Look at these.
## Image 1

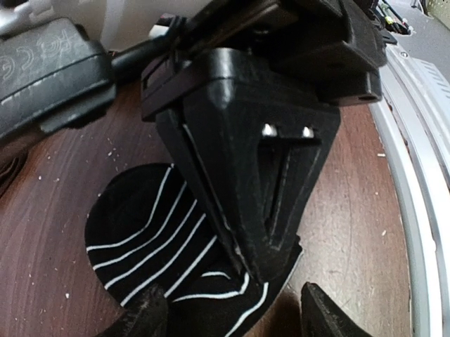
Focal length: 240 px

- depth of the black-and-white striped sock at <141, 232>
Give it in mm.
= 122
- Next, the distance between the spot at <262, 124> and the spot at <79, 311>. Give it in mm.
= 140
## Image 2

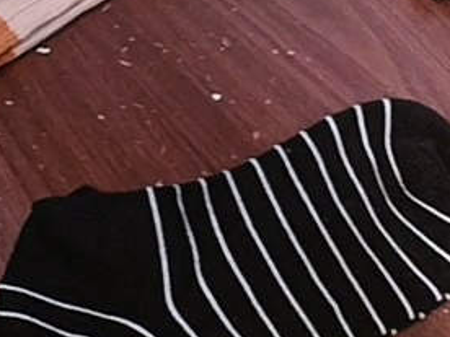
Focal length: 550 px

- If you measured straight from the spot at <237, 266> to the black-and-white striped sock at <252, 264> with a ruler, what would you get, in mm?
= 5
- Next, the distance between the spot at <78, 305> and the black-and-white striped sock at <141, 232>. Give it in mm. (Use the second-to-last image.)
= 63
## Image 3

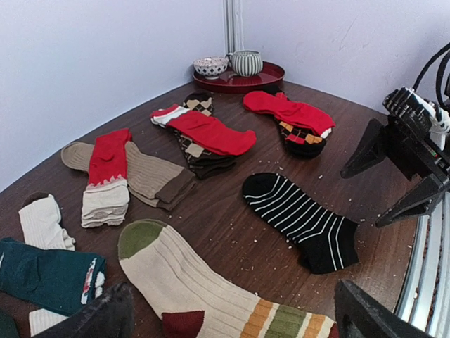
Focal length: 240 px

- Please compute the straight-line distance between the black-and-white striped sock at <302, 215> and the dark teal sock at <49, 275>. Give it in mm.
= 358
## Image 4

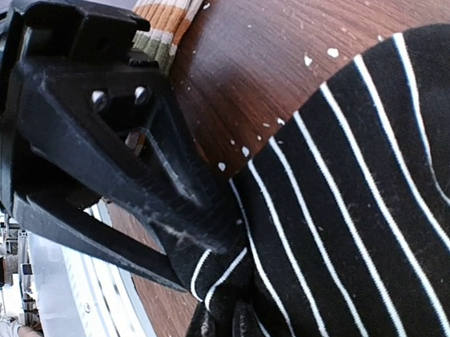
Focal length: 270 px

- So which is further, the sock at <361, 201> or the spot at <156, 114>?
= spot at <156, 114>
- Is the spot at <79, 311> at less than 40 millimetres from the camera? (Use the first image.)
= no
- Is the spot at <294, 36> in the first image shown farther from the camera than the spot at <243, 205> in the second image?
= no
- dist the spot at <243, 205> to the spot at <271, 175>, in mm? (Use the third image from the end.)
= 16
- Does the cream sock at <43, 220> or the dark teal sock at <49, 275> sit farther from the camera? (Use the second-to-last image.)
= cream sock
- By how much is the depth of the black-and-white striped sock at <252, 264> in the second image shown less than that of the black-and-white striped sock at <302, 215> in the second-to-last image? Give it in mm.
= 129
